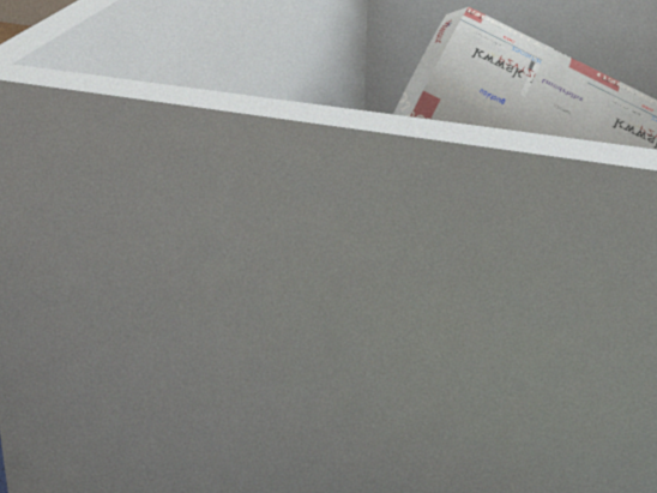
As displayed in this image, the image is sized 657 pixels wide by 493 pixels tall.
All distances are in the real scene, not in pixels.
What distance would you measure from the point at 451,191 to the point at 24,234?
0.103m

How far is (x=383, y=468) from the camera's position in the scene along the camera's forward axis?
276mm

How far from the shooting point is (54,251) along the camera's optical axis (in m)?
0.278

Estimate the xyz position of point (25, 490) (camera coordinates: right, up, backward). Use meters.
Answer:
(-0.080, -0.064, -0.318)

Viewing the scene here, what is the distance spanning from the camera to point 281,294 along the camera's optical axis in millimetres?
263

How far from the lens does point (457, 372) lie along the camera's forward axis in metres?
0.258

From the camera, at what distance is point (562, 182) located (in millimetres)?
231

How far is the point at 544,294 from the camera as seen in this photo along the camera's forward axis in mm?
243

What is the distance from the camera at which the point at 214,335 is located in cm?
27.4

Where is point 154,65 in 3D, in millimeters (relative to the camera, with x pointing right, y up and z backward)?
(-49, 51, -341)

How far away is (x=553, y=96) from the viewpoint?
438 millimetres

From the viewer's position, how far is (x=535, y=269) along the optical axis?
0.790 ft

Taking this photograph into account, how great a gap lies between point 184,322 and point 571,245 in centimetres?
9.0

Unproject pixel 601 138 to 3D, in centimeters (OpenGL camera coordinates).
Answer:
(9.6, 3.8, -43.5)

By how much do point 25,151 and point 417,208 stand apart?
90mm
